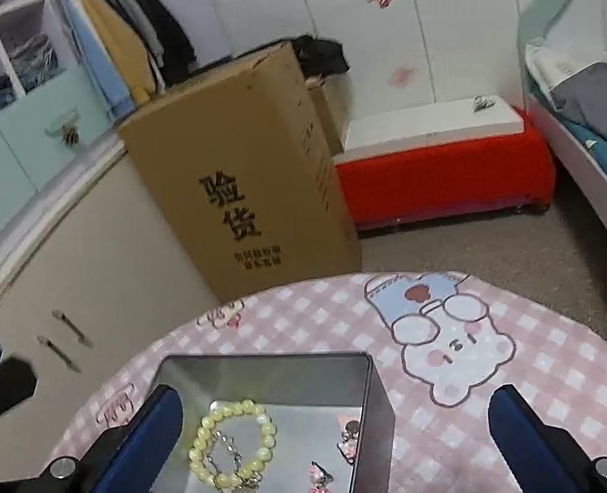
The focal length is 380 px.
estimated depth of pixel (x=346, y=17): 123.7cm.
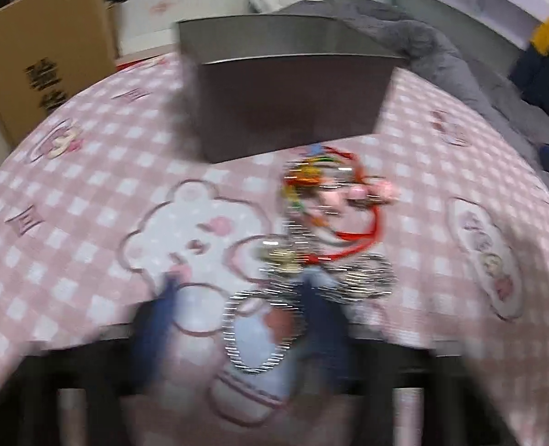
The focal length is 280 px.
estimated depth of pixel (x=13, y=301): 9.7cm.
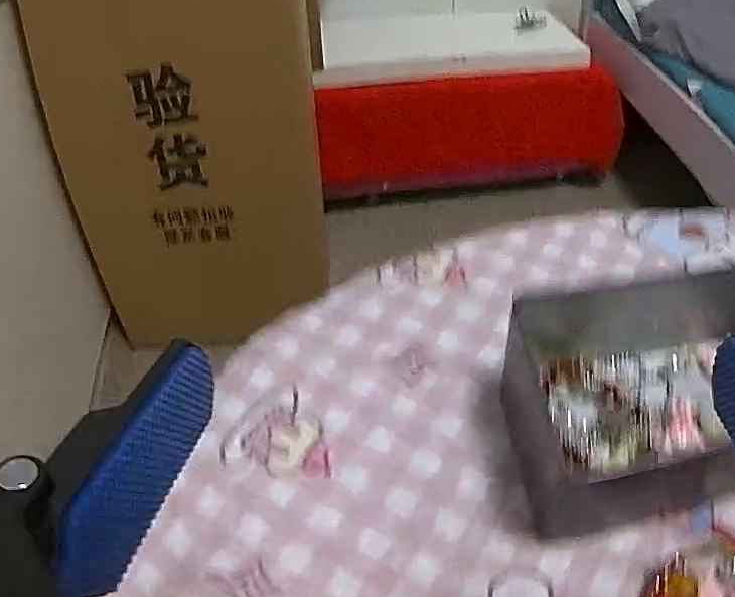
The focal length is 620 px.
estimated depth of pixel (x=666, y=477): 21.2cm.
